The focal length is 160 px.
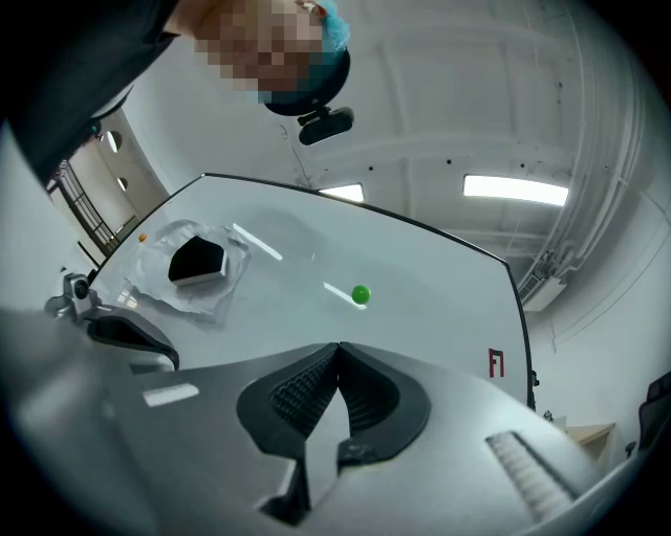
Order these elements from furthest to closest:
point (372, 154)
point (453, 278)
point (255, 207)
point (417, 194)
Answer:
point (417, 194) → point (372, 154) → point (255, 207) → point (453, 278)

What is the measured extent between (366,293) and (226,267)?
260 mm

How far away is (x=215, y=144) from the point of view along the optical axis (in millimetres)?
1499

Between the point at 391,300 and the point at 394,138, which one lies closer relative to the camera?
the point at 391,300

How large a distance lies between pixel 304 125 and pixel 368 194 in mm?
2412

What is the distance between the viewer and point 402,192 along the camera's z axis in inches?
84.99

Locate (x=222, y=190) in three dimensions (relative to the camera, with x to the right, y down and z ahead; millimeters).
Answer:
(-379, -252, 429)

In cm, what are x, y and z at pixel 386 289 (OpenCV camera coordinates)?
(8.9, 4.3, 27.5)

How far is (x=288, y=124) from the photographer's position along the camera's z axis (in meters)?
1.46

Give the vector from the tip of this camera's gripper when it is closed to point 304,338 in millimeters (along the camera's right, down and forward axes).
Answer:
(-40, 52, 106)

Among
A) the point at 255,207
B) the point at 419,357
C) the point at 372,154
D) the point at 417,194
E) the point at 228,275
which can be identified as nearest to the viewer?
the point at 419,357

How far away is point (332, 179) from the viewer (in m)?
2.36

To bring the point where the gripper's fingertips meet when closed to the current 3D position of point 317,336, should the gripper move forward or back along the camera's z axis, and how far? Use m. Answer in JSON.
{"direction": "forward", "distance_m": 0.110}

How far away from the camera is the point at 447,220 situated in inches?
84.36

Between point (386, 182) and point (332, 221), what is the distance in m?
2.23

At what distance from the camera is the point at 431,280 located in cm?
29.8

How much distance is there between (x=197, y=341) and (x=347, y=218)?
1.288ft

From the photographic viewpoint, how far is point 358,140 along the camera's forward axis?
1.82m

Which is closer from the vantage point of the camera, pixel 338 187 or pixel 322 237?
pixel 322 237

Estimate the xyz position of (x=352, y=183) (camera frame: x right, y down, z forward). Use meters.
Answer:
(0.161, -0.841, 1.508)

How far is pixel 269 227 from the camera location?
1.111 ft

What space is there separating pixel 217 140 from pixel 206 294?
2.51 m

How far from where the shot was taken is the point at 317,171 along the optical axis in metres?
2.28

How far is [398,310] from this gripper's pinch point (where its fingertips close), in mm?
186

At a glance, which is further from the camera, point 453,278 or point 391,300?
point 453,278

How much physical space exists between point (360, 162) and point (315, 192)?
2.08 m

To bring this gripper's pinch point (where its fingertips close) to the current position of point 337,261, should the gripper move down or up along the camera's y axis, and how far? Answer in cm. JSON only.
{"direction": "up", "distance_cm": 6.2}
